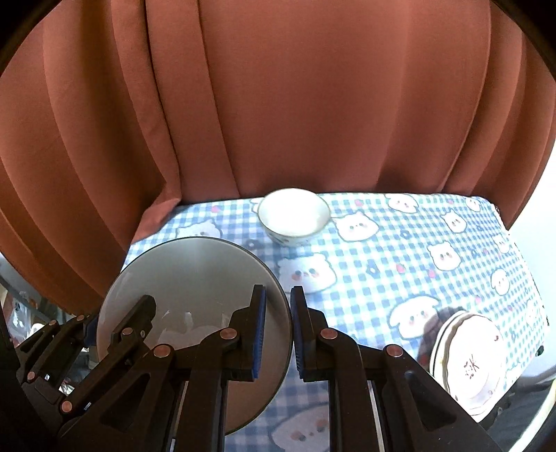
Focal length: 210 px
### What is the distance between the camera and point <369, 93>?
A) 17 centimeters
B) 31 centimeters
B

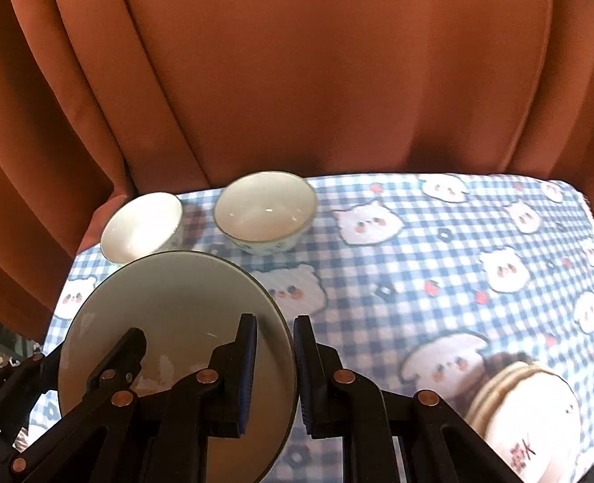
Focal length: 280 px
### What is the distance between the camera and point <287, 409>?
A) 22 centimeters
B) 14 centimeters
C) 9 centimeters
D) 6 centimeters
C

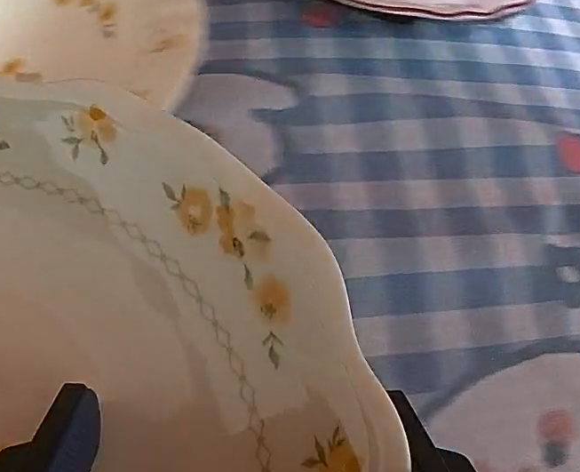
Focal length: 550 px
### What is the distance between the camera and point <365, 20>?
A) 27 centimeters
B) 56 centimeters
A

